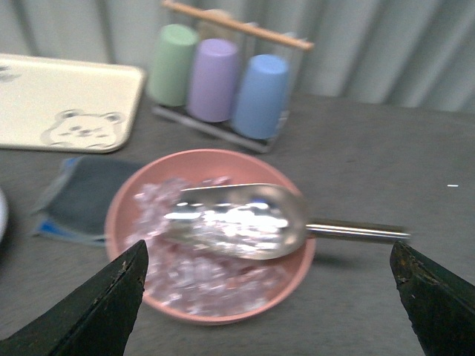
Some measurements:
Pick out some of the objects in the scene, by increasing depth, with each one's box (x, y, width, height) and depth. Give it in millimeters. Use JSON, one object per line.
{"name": "metal scoop", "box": [163, 183, 247, 77], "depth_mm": 306}
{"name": "pink bowl", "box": [105, 149, 210, 176], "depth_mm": 359}
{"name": "dark gray cloth", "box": [33, 156, 109, 89], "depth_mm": 367}
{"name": "blue cup", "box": [231, 54, 58, 85], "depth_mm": 421}
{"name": "purple cup", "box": [186, 39, 54, 83], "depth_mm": 425}
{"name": "green cup", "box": [146, 24, 53, 83], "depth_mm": 449}
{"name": "cup drying rack", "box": [151, 0, 162, 154], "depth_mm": 457}
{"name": "beige bear tray", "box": [0, 53, 145, 100], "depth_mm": 512}

